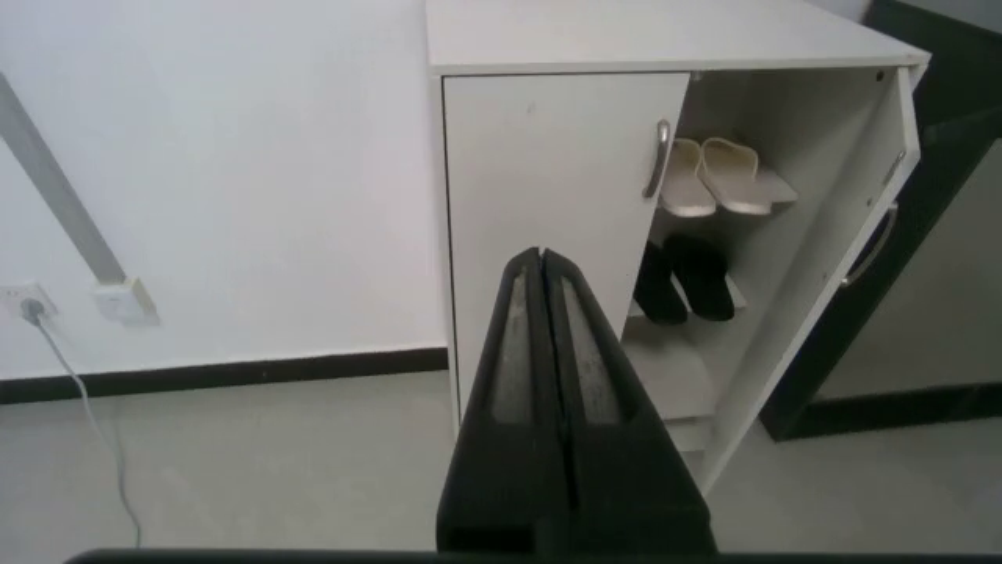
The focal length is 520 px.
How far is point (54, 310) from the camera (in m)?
0.98
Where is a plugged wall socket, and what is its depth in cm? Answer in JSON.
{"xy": [122, 300], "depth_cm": 94.5}
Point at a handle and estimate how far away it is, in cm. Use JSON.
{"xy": [663, 124], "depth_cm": 54.8}
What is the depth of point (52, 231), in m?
0.87
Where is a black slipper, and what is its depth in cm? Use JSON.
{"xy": [697, 263], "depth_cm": 94.1}
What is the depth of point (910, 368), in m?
1.00
